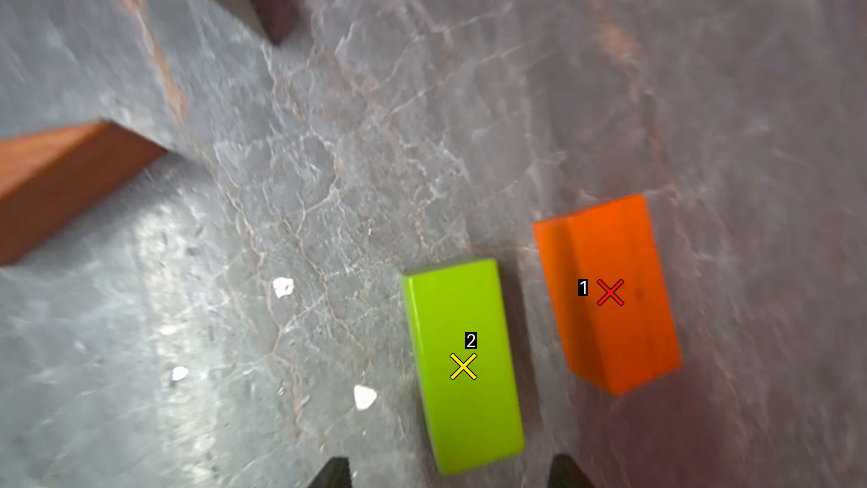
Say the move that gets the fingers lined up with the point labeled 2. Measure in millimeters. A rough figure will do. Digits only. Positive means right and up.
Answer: 5, 10
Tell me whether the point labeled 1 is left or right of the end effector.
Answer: right
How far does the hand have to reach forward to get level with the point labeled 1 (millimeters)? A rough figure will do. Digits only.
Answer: 47
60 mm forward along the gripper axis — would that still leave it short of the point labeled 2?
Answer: No.
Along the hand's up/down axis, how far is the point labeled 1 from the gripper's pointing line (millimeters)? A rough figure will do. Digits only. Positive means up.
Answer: 26
